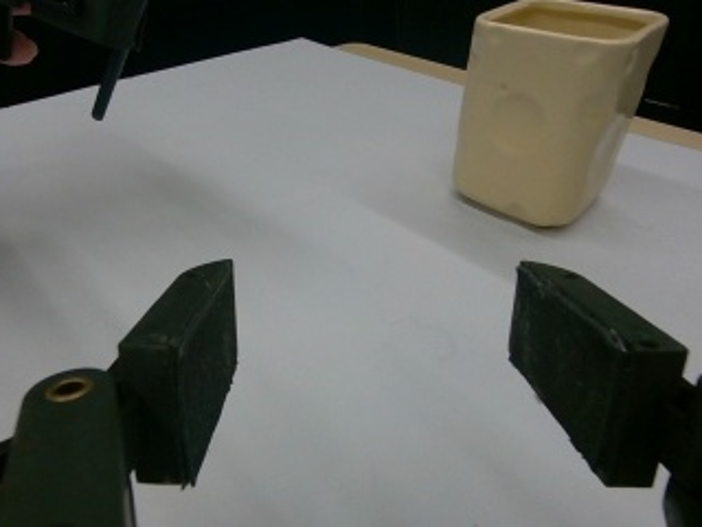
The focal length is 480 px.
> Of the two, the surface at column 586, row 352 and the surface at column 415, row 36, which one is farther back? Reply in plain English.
I think the surface at column 415, row 36.
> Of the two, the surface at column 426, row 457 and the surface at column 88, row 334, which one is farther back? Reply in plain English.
I think the surface at column 88, row 334.
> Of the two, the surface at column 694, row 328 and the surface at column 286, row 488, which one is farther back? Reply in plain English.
I think the surface at column 694, row 328.
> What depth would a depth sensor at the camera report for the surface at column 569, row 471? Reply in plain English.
About 17.5 centimetres from the camera.
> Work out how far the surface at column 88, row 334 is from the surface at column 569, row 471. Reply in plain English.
Just about 21.5 centimetres.
